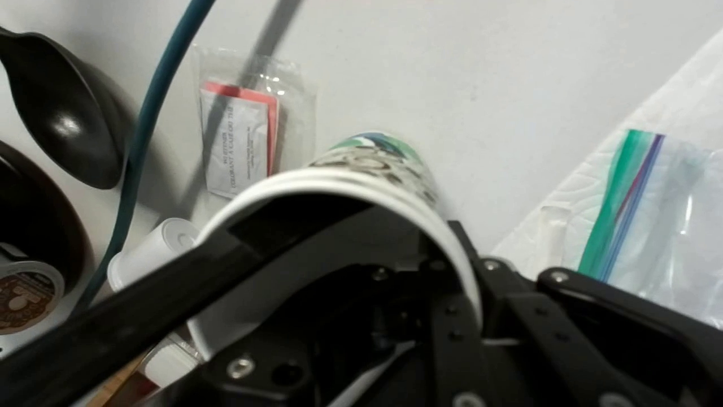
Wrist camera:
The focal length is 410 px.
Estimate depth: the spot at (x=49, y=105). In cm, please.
23.8 centimetres

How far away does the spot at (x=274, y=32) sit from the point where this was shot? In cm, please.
21.8 centimetres

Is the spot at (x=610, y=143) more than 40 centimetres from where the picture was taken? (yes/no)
no

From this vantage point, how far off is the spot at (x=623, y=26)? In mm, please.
184 millimetres

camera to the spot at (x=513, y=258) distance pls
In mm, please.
238 millimetres

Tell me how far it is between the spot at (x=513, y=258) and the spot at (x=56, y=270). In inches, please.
11.4 inches

